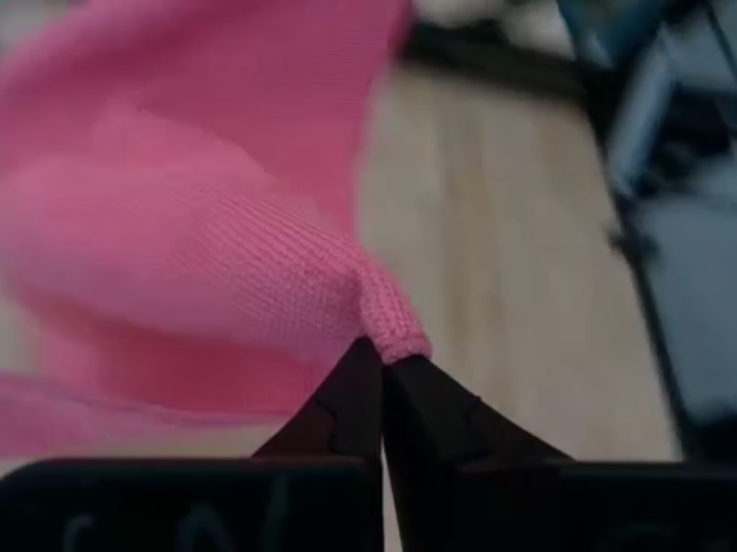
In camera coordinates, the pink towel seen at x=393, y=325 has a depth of 0.102 m.
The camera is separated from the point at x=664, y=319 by 0.472 m.
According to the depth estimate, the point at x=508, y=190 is 0.486 m from the camera.
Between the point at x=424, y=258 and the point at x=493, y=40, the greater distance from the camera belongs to the point at x=493, y=40.
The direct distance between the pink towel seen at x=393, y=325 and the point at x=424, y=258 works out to 0.322 m.
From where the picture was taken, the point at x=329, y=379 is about 0.081 m away.
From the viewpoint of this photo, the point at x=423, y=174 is 0.462 m away.
